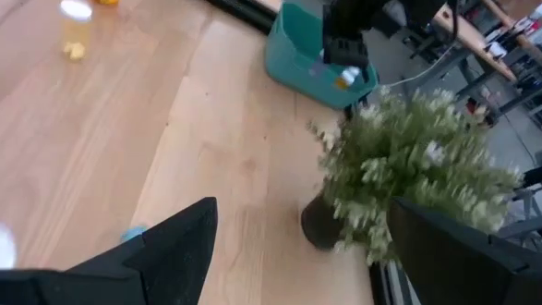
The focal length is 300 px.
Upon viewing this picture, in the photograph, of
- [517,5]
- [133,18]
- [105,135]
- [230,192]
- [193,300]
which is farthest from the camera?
[517,5]

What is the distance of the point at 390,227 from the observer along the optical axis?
0.348 ft

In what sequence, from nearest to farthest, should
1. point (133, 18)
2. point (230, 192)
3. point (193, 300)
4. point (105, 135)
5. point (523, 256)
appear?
1. point (523, 256)
2. point (193, 300)
3. point (105, 135)
4. point (230, 192)
5. point (133, 18)

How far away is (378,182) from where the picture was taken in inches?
9.74

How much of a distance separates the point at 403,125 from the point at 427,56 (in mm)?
4042

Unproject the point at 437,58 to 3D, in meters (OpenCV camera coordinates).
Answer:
(2.024, -1.139, 3.620)

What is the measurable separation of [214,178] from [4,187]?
7.27 inches

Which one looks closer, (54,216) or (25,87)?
(54,216)

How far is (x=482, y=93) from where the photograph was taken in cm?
306.3

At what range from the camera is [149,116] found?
13.68 inches

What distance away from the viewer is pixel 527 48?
2.607 m

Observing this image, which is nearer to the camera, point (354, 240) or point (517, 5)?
point (354, 240)

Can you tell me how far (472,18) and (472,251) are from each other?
425.3cm

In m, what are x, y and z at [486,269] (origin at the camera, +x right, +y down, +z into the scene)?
(0.046, 0.025, 0.062)

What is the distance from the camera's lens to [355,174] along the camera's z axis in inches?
10.28

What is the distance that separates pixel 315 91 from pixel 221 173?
25.4 centimetres

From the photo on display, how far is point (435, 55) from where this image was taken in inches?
142.39

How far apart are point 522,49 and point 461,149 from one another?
3295 mm

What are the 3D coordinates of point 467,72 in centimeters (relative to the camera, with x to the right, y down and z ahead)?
(206.5, -83.7, 311.2)

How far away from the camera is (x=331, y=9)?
17.58 inches

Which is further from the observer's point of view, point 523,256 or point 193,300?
point 193,300

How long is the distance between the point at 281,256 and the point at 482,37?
10.829 feet

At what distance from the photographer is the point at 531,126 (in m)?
4.459
